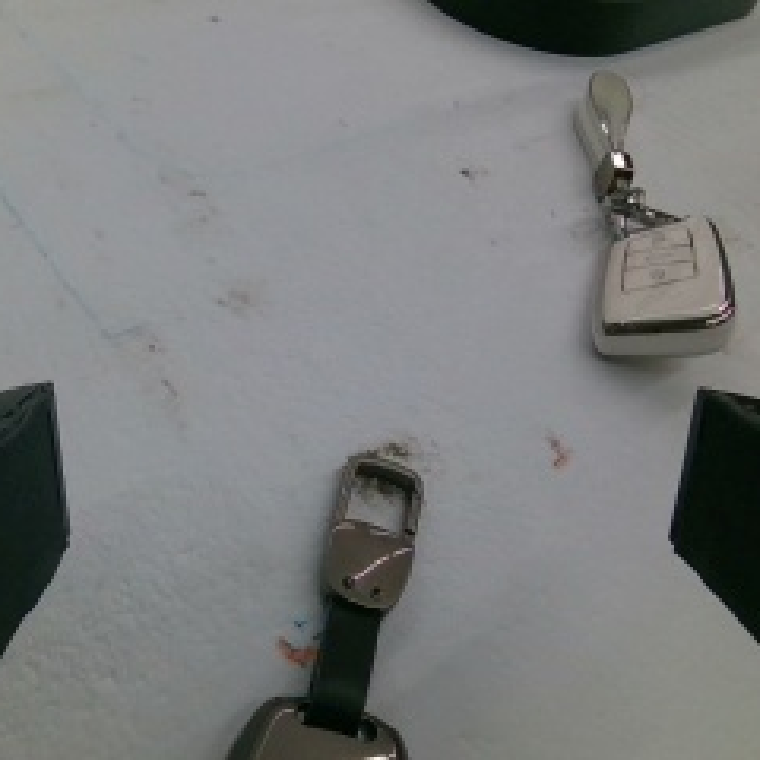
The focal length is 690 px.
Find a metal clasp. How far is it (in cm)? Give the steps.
Position in the image: (368, 562)
Edges: (334, 525), (412, 540)
Size in the image = sqrt((412 - 334)**2 + (540 - 525)**2) = 79 px
Real size ~ 1.9 cm
Depth = focal length * real size / size in the image = 690 * 1.9 / 79 = 16.6 cm
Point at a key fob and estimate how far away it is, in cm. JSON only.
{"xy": [666, 289], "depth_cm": 22.2}
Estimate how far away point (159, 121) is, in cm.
27.7
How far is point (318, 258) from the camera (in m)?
0.24
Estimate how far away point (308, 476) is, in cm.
18.4
